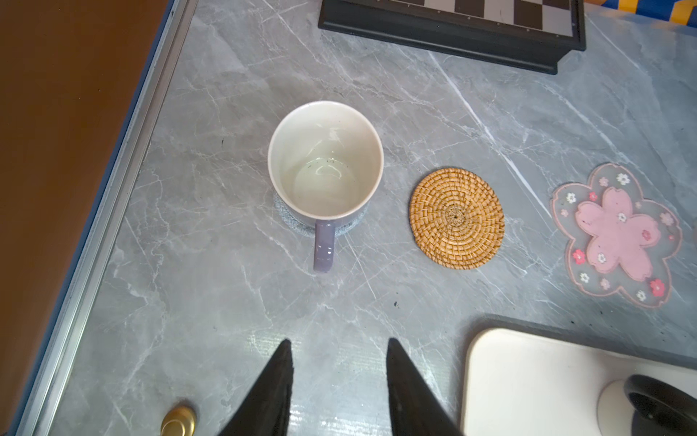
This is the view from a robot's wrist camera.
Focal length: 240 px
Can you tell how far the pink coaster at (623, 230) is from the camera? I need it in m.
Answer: The distance between the lens and the pink coaster at (623, 230) is 0.282 m.
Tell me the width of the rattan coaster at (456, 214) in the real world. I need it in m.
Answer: The rattan coaster at (456, 214) is roughly 0.107 m across.
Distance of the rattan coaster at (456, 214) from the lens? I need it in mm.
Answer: The rattan coaster at (456, 214) has a depth from the camera of 271 mm.
